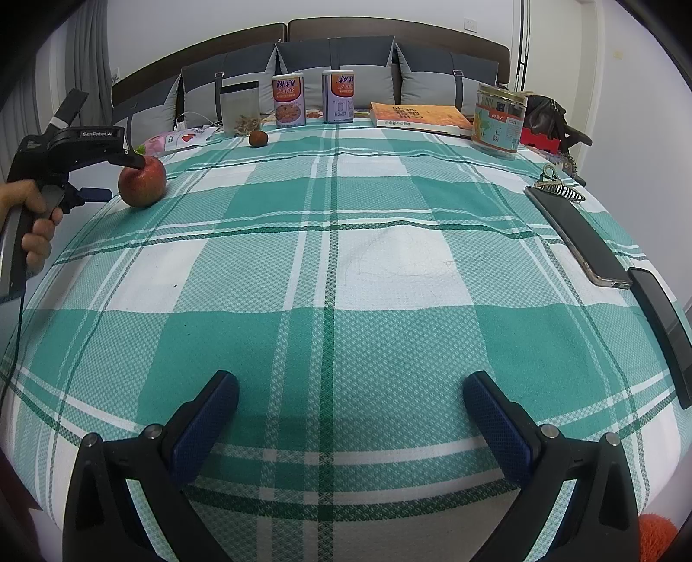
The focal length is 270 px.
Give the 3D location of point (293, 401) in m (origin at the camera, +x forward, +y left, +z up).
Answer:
(0.104, 0.024, -0.044)

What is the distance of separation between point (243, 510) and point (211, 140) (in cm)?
61.0

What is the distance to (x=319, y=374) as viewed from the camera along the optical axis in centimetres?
11.3

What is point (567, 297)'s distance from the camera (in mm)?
142

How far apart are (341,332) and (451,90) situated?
139.9cm

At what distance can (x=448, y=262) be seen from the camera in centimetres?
16.3

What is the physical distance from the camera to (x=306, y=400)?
0.104 m

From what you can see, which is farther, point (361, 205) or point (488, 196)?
point (488, 196)

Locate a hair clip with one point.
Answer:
[558, 188]

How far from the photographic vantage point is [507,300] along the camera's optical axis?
0.141 meters

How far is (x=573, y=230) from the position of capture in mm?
196

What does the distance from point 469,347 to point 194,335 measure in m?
0.143

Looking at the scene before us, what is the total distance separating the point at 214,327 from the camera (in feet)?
0.422

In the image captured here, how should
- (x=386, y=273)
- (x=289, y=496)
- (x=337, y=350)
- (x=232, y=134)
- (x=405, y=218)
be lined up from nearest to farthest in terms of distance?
(x=289, y=496) → (x=337, y=350) → (x=386, y=273) → (x=405, y=218) → (x=232, y=134)

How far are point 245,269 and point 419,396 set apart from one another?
0.412 ft

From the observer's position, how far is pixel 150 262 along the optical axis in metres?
0.168

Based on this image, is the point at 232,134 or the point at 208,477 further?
the point at 232,134

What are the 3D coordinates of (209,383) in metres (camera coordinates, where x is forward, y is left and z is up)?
(0.091, 0.055, -0.034)

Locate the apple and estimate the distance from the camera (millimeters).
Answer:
[143,182], 207 millimeters
